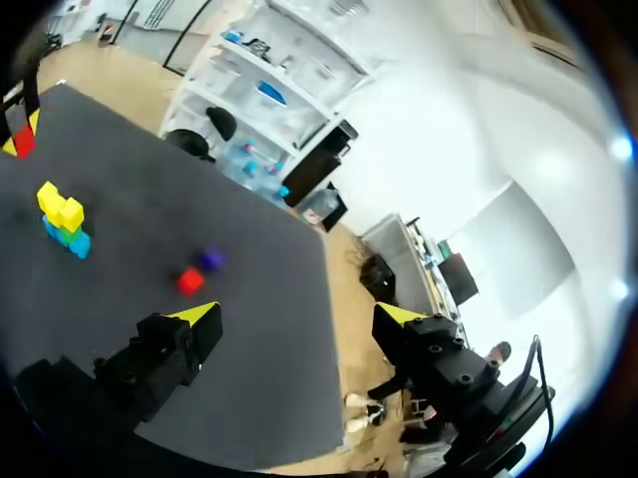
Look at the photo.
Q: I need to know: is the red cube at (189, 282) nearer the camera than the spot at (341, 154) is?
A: Yes
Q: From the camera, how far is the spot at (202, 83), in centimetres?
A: Maybe 111.7 centimetres.
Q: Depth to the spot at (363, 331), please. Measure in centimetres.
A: 183.0 centimetres or so.
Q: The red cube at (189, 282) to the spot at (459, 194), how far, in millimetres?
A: I'd say 3032 millimetres.
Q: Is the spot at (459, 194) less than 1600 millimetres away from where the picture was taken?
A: No
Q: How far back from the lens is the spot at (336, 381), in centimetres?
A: Depth: 40.1 centimetres.
